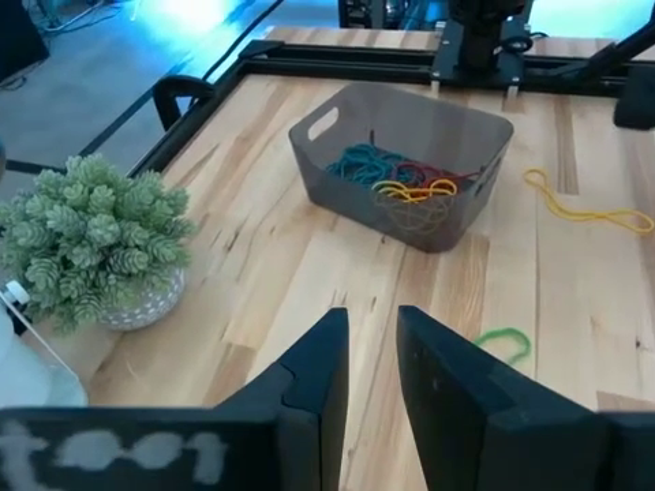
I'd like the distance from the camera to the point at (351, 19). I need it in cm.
226.0 cm, roughly.
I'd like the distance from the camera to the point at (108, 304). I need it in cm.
33.8 cm, roughly.
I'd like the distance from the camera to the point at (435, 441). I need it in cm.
7.7 cm, roughly.
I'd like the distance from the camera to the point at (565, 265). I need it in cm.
40.3 cm, roughly.
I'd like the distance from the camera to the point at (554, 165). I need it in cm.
50.2 cm, roughly.
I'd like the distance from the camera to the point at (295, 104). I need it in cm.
65.0 cm, roughly.
